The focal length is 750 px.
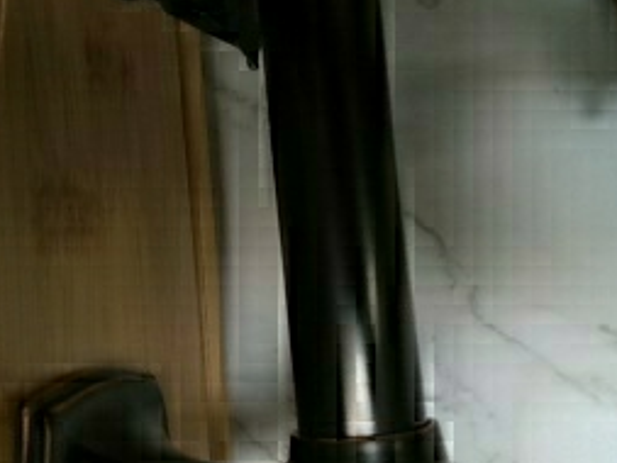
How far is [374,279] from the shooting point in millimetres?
116

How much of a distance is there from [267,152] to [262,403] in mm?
72

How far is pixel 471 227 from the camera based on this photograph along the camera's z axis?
0.206 m

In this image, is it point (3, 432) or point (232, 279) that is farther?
point (232, 279)

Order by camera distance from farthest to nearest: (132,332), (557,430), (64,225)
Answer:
(557,430) → (132,332) → (64,225)

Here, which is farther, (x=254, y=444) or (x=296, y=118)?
(x=254, y=444)

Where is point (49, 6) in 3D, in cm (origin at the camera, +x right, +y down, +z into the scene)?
(-4.9, -4.2, 14.1)

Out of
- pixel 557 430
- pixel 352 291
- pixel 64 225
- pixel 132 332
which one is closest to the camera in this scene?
pixel 352 291

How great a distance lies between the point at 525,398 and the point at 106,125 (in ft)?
0.417

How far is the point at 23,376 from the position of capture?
0.122 metres

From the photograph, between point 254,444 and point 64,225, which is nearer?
point 64,225

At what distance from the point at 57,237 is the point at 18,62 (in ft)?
0.103

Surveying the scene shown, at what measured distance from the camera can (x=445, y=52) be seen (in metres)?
0.211

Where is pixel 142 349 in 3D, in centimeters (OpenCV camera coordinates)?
(-3.6, 2.6, 16.4)

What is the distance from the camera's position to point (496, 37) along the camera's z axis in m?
0.208

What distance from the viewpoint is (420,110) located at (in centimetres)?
21.2

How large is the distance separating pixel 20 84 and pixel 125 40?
4.6cm

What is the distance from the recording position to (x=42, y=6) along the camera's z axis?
138 mm

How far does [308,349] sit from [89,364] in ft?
0.161

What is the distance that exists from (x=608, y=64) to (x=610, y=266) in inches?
2.12

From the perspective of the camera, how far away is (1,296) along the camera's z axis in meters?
0.118

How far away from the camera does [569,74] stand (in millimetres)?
203

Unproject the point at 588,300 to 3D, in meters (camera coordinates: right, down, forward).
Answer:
(0.073, 0.018, 0.198)
